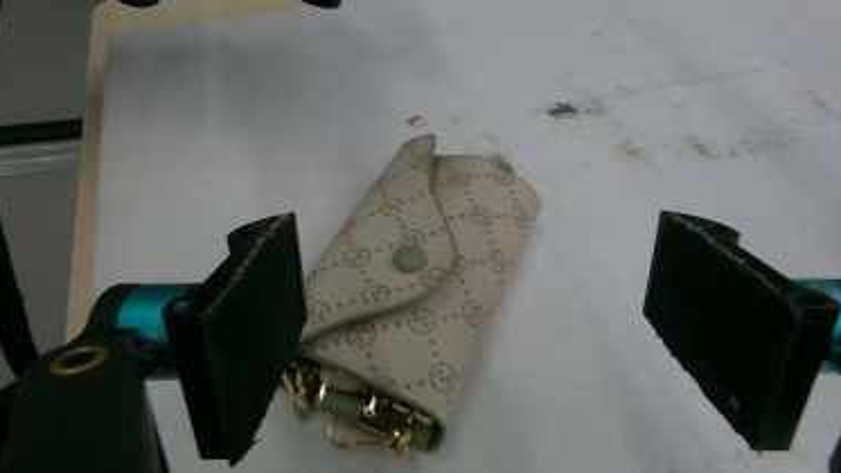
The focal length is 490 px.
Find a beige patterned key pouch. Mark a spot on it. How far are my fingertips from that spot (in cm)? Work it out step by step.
Where the fingertips would meet: pixel (475, 298), depth ≈ 11.2 cm
Beige patterned key pouch: pixel (406, 282), depth ≈ 14.8 cm
Ahead = object depth - fingertip depth = 14.8 - 11.2 = 3.6 cm
Right of the fingertips ≈ -1.8 cm
Down from the fingertips ≈ -0.3 cm
Total distance = sqrt(ahead^2 + right^2 + down^2) = sqrt(3.6^2 + (-1.8)^2 + (-0.3)^2) = 4.0 cm
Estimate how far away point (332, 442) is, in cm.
14.9
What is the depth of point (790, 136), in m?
0.262
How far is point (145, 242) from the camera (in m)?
0.192
